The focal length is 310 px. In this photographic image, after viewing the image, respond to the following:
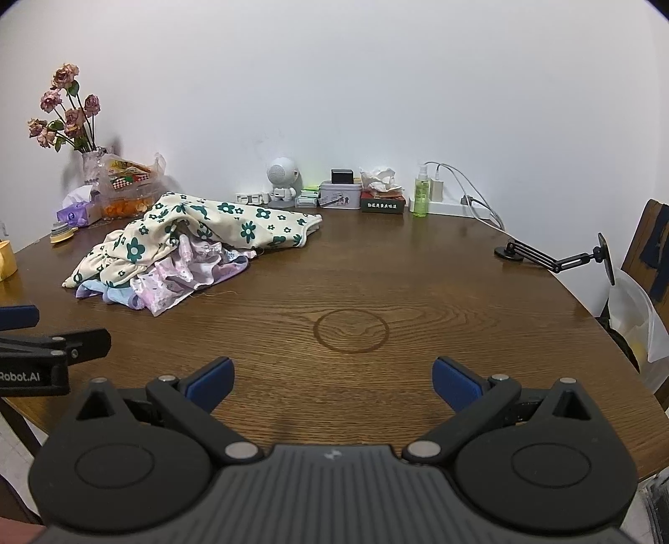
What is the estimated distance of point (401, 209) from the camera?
2.485 ft

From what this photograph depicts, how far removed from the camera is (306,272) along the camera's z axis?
0.46m

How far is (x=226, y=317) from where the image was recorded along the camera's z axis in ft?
1.16

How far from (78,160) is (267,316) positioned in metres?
1.08

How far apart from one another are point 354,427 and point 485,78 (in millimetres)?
874

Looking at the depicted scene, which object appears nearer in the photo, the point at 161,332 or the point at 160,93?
the point at 161,332

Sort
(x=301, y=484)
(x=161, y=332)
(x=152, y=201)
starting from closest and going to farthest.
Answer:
(x=301, y=484) → (x=161, y=332) → (x=152, y=201)

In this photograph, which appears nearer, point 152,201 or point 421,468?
point 421,468

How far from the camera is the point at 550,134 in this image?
67.6cm

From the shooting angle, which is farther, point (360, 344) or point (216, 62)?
point (216, 62)

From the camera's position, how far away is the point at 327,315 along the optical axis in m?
0.36

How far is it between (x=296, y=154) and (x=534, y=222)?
733mm

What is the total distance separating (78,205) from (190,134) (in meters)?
0.42

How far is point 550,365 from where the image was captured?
0.28m

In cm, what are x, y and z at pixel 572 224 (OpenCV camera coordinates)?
(75.6, -20.1, 79.0)

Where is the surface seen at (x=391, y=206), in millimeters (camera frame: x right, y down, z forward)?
(137, -200, 755)

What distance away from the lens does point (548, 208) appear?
780 millimetres

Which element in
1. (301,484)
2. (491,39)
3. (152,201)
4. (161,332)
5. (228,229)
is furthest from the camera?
(152,201)

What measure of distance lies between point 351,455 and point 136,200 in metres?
0.99

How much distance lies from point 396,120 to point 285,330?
0.66m

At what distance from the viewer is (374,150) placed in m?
0.79

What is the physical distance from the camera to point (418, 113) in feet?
2.36

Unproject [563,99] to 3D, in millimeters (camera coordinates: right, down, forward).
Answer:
(659, -543, 613)
